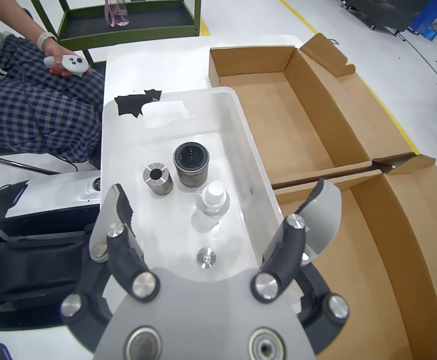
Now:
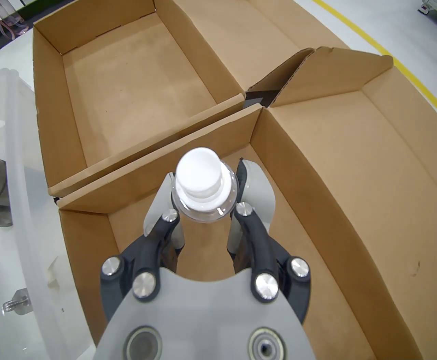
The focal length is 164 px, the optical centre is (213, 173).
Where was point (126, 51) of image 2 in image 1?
[263, 94]
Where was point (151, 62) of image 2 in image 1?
[282, 109]
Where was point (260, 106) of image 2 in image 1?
[380, 172]
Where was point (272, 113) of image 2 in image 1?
[386, 178]
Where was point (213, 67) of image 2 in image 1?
[343, 135]
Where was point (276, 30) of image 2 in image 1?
[360, 113]
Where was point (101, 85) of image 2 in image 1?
[245, 113]
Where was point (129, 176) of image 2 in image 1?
[305, 190]
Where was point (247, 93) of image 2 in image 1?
[372, 162]
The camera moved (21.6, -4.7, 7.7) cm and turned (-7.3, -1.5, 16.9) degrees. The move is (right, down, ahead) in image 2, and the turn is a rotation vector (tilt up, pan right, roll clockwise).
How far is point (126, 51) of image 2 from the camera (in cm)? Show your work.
In image 1: (263, 94)
Lens distortion: too large to triangulate
Estimated depth: about 27.9 cm
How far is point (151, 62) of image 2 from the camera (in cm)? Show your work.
In image 1: (282, 109)
Lens distortion: small
Corrected for the turn = (282, 109) rotated by (7.3, 1.5, -16.9) degrees = (265, 63)
Shift in x = 265 - 151 = 114 px
Pixels from centre = 265 - 213 = 52 px
Depth = (focal length * move right - pixels from centre * move ahead) / shift = (164 * 21.6 - 52 * 7.7) / 114 = (3542.4 - 400.4) / 114 = 3142 / 114 = 27.6 cm
